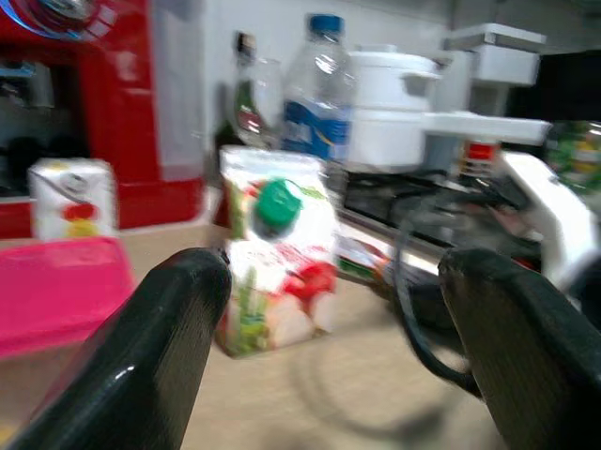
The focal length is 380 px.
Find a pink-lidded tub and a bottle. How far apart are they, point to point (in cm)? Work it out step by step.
Pink-lidded tub: at (61, 286), depth ~ 15.8 cm
Bottle: at (320, 80), depth ~ 31.5 cm
Offset in the image plane ~ 18.5 cm
Depth offset = 31.5 - 15.8 = 15.7 cm
Total distance = sqrt(offset in the image plane**2 + depth offset**2) = sqrt(18.5**2 + 15.7**2) = 24.3 cm
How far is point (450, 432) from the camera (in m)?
0.18
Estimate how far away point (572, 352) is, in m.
0.06
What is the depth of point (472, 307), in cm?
8.6
